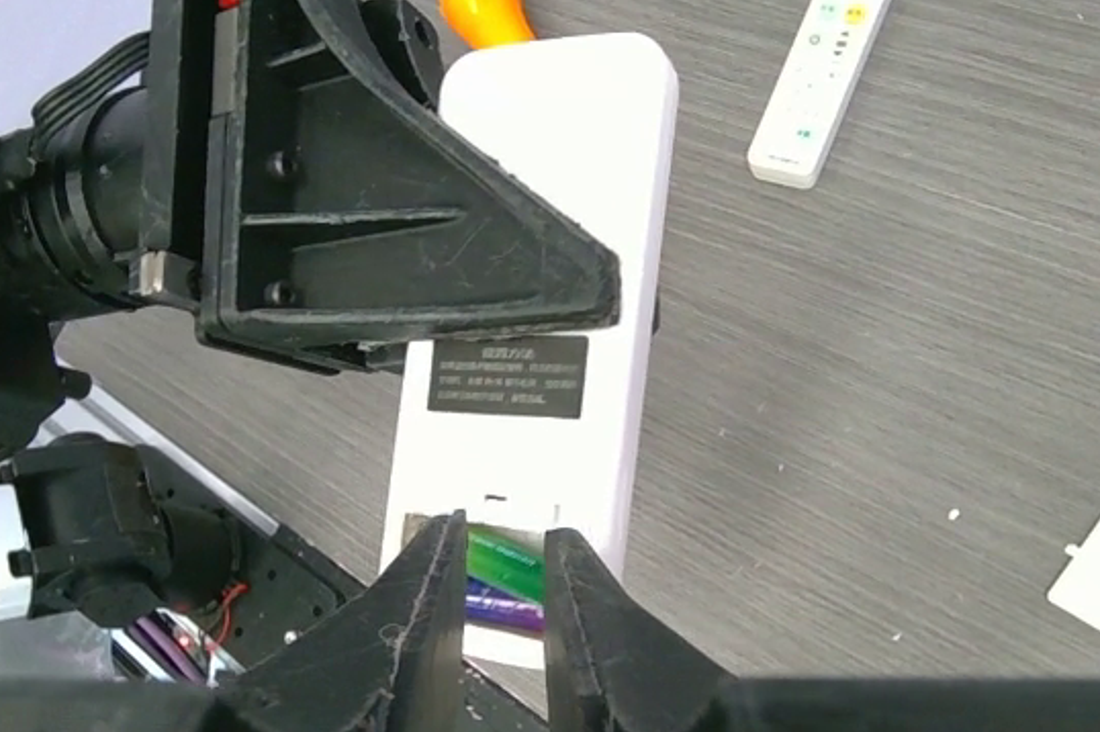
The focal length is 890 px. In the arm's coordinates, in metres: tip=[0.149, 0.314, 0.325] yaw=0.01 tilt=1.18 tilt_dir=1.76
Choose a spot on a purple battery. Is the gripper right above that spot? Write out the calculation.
Purple battery: at (491, 606)
Going straight down, the gripper lands at: (772, 632)
Gap right in the picture ≈ -0.016 m
Gap up in the picture ≈ -0.007 m (measured in the arm's xy plane; from this camera angle, the point appears above the landing spot)
Picture right, in the arm's axes = (cos(yaw), sin(yaw)) = (cos(0.01), sin(0.01)) = (1.000, 0.010)
Picture up, in the arm's axes = (-sin(yaw), cos(yaw)) = (-0.010, 1.000)
Move = gap right · picture right + gap up · picture up = -0.016 · (1.000, 0.010) + (-0.007) · (-0.010, 1.000) = (-0.016, -0.007) m
Goal = tip + move = (0.149, 0.314) + (-0.016, -0.007) = (0.133, 0.307) m
Length of the move = √((-0.016)² + (-0.007)²) = 0.017 m
Lined up (within 0.02 m)? 0.017 < 0.02, so yes
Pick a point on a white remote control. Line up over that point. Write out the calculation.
White remote control: at (829, 23)
Going straight down, the gripper lands at: (772, 632)
Gap right in the picture ≈ 0.056 m
Gap up in the picture ≈ 0.308 m
Picture right, in the arm's axes = (cos(yaw), sin(yaw)) = (cos(0.01), sin(0.01)) = (1.000, 0.010)
Picture up, in the arm's axes = (-sin(yaw), cos(yaw)) = (-0.010, 1.000)
Move = gap right · picture right + gap up · picture up = 0.056 · (1.000, 0.010) + 0.308 · (-0.010, 1.000) = (0.053, 0.309) m
Goal = tip + move = (0.149, 0.314) + (0.053, 0.309) = (0.202, 0.623) m
Length of the move = √(0.053² + 0.309²) = 0.314 m
Lined up to begin with (within 0.02 m)? 0.314 ≥ 0.02, so no
